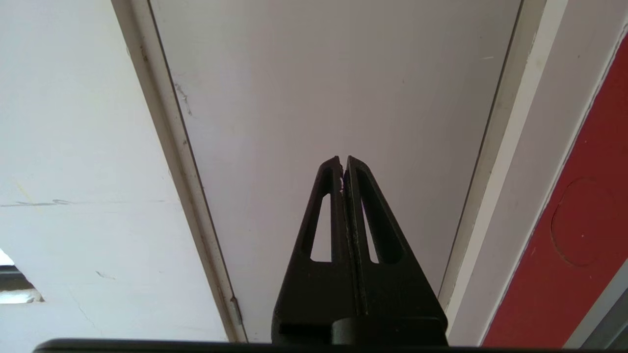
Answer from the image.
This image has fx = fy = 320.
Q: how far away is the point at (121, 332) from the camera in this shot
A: That's 0.861 m.
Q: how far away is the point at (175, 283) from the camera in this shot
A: That's 0.736 m.
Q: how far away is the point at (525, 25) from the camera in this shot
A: That's 0.455 m.
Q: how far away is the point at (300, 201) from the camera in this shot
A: That's 0.633 m.
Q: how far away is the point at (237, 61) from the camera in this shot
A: That's 0.483 m.
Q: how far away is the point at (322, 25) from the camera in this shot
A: That's 0.457 m.
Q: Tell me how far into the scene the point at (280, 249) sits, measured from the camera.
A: Roughly 0.708 m from the viewpoint.
